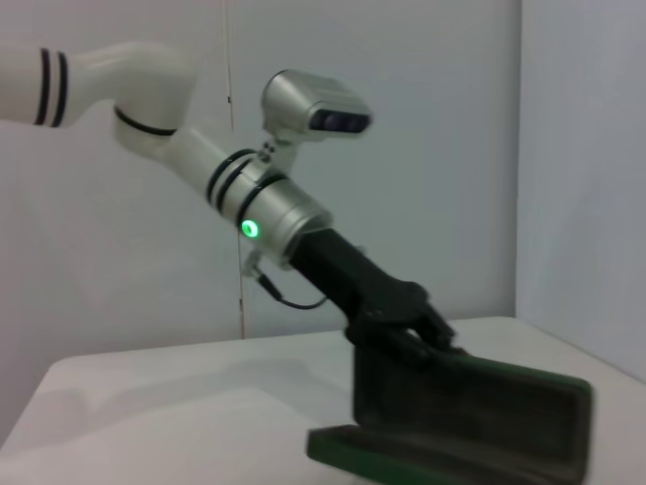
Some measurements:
Using depth, how far is the spot at column 181, row 448 from the spot at column 401, row 211?
A: 109.1 cm
B: 178.6 cm
C: 66.7 cm
D: 40.8 cm
D

From where this photo was taken, how far away is the spot at column 249, row 16?
A: 113.6 cm
B: 68.2 cm
B

Compare the depth of the spot at column 401, row 211 and the spot at column 181, row 448; which is closer to the camera?
A: the spot at column 181, row 448
B: the spot at column 401, row 211
A

Distance of the spot at column 249, row 16 relative to the spot at column 159, row 274?
A: 15.2 cm
B: 64.1 cm
C: 7.4 cm
D: 31.2 cm
D

depth from camera for the spot at column 422, row 41
A: 704.6 cm
B: 73.6 cm
C: 331.9 cm
D: 156.3 cm
B

the depth at the spot at column 26, row 322?
A: 32.0 cm
B: 70.2 cm
B

